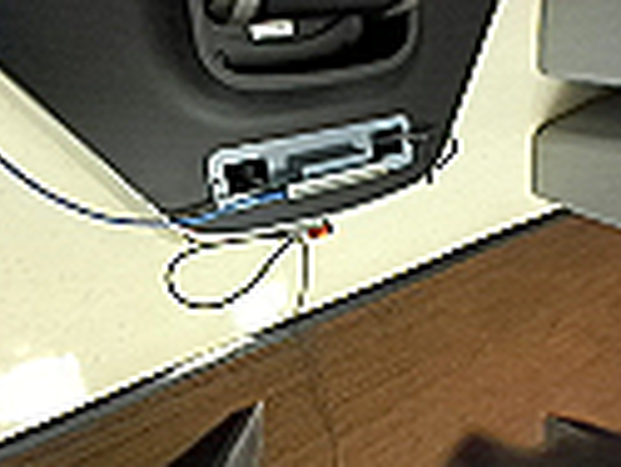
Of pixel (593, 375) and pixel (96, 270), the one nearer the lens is pixel (96, 270).
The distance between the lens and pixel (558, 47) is 96.2 centimeters.
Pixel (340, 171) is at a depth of 42.2 centimeters.
